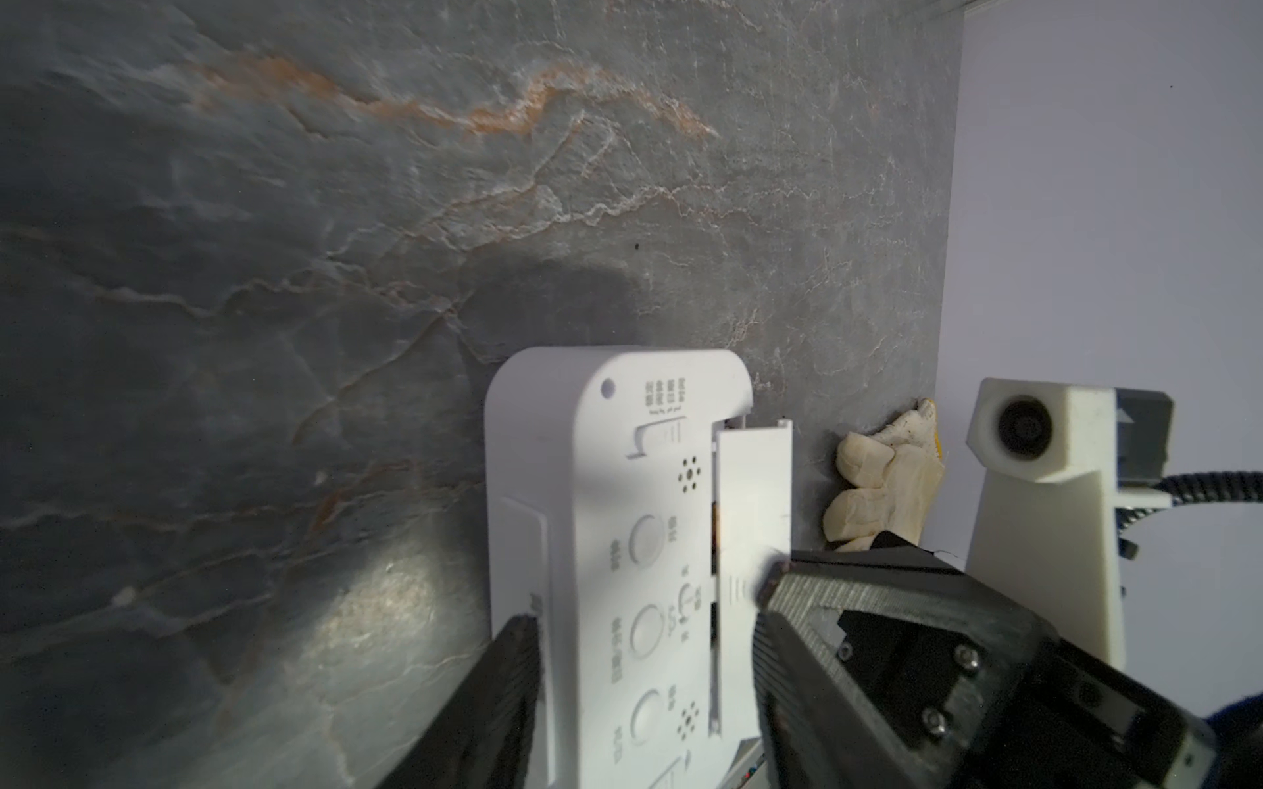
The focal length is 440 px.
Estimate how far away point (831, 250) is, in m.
0.298
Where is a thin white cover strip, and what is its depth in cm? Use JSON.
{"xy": [751, 490], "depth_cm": 13.2}
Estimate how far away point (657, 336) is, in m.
0.180
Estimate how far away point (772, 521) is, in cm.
13.5
